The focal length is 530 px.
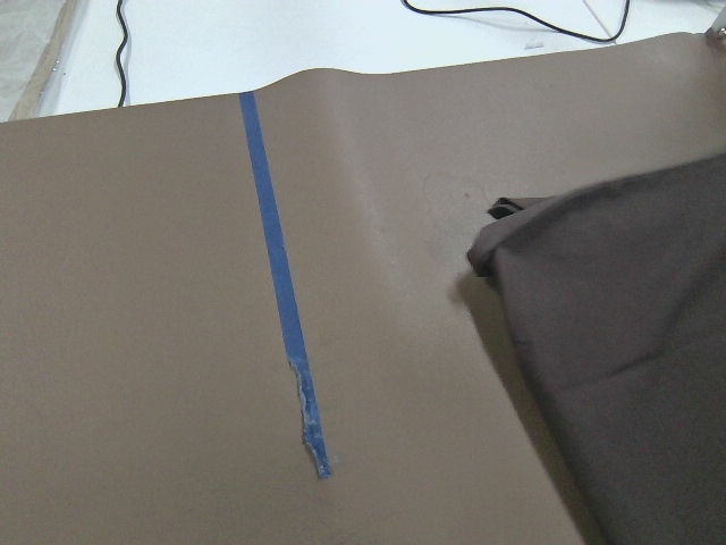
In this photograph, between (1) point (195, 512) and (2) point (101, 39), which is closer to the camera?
(1) point (195, 512)

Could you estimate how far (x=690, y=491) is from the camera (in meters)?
0.245

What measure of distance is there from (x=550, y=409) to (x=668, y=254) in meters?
0.127

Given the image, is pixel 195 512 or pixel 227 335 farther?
pixel 227 335

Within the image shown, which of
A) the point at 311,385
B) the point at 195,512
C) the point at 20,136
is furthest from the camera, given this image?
the point at 20,136

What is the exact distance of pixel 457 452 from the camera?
0.817ft

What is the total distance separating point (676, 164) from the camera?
348 millimetres

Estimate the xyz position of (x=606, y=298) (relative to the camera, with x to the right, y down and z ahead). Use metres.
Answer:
(0.135, 0.012, 0.294)

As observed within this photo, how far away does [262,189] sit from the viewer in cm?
32.1

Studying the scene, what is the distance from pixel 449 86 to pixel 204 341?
0.243 m

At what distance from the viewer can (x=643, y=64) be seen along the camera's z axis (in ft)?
1.306

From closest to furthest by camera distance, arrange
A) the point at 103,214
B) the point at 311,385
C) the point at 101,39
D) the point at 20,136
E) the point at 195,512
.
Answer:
the point at 195,512
the point at 311,385
the point at 103,214
the point at 20,136
the point at 101,39

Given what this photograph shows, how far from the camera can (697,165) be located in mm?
348

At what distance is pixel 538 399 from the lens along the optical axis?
0.264 meters

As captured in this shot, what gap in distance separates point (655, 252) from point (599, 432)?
11.9cm

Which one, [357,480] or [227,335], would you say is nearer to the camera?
[357,480]

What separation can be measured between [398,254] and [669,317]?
0.153m

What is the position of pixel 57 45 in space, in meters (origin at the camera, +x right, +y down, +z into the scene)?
(-0.303, -0.227, 0.520)

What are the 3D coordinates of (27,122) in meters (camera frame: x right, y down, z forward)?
(-0.217, -0.099, 0.340)

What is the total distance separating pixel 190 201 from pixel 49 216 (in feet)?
0.261

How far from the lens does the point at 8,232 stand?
11.74 inches

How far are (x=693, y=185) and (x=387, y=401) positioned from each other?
24.7cm

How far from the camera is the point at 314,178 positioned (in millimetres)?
327
